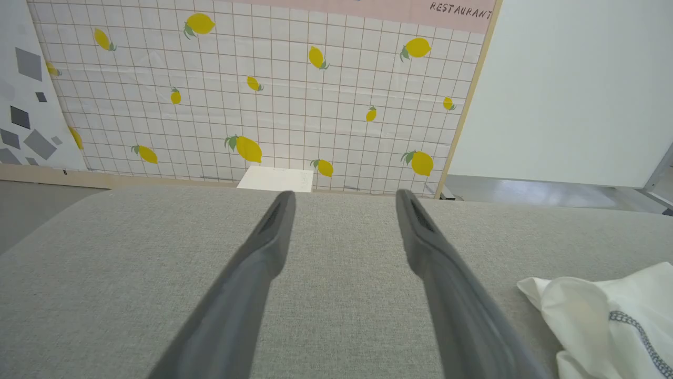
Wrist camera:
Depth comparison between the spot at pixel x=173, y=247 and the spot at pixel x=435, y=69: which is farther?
The spot at pixel x=435, y=69.

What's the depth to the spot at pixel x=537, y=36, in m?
0.857 metres.

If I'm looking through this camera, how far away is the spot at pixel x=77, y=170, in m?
0.894 metres.

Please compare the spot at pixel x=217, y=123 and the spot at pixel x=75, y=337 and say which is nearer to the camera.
The spot at pixel x=75, y=337.

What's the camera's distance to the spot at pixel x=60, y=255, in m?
0.245 metres.

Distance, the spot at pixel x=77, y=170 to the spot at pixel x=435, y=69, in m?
1.256 metres.

